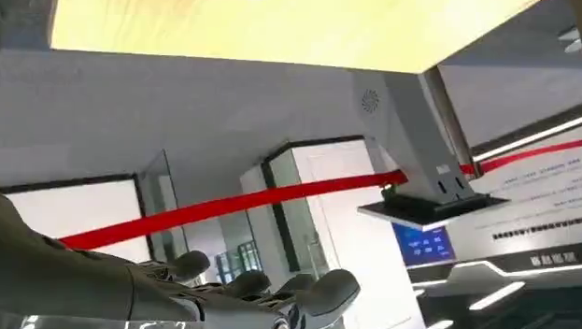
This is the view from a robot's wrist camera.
Operator: Which is further into the scene, the spot at 371,309 or the spot at 224,112?
Robot: the spot at 371,309
Operator: Which has more distance from the camera: the spot at 492,276 or the spot at 362,143?
Robot: the spot at 492,276
Operator: Estimate the distance from the camera to the spot at 283,53. No need to be exact. Write numbers in words.
Robot: fifty-three centimetres
Operator: how far apart the spot at 252,170 and the spot at 362,143
No need to be exact. Write numbers in words.
Robot: one hundred nine centimetres
Operator: Tell me the distance from the viewpoint to the spot at 387,236. No need to be exact. Write numbers in words.
Robot: three hundred fifty-nine centimetres
Operator: distance from camera to the spot at 252,170? No need to be exact. Write numbers in words.
Robot: three hundred ninety-nine centimetres
Operator: Tell me how far it is between the spot at 283,53 and the spot at 387,236. No need to be exact. Write numbers in words.
Robot: three hundred twenty-seven centimetres
